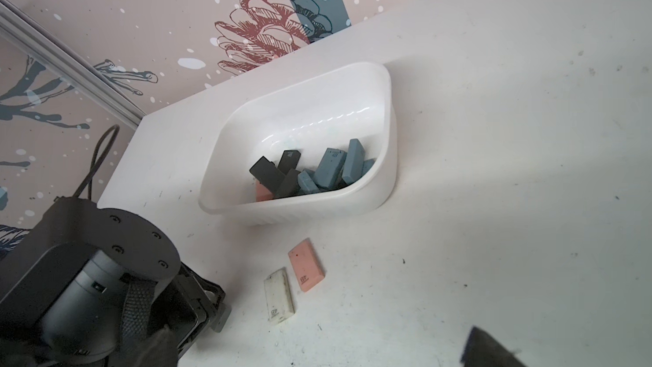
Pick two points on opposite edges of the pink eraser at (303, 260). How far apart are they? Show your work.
Real span: about 4.5 cm
Edge pixels: (296, 245), (315, 285)
Span in the image = sqrt((315 - 296)^2 + (285 - 245)^2) = 44 px
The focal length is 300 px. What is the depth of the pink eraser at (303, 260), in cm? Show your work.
Depth = focal length * real span / span in the image = 300 * 4.5 / 44 = 30.7 cm
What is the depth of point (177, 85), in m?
0.72
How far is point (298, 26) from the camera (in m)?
0.56
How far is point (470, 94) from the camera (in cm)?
32.0
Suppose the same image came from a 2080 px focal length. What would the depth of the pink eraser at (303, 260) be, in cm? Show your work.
Depth = focal length * real span / span in the image = 2080 * 4.5 / 44 = 212.7 cm
